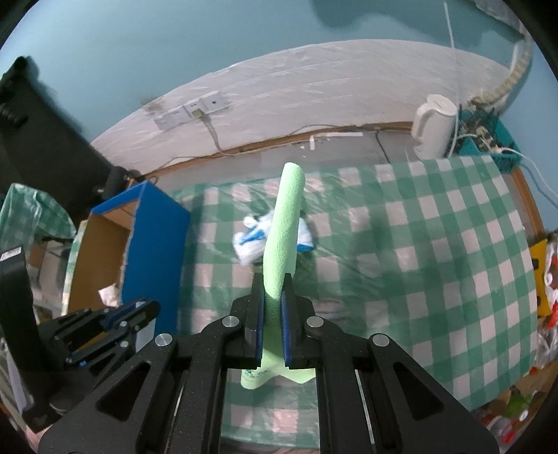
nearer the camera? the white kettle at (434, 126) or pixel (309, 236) pixel (309, 236)
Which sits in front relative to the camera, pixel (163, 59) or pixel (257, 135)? pixel (163, 59)
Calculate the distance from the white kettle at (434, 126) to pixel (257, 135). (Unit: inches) 28.1
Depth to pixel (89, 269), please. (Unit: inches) 12.8
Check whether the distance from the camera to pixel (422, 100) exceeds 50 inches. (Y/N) N
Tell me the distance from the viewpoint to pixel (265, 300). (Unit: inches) 4.0
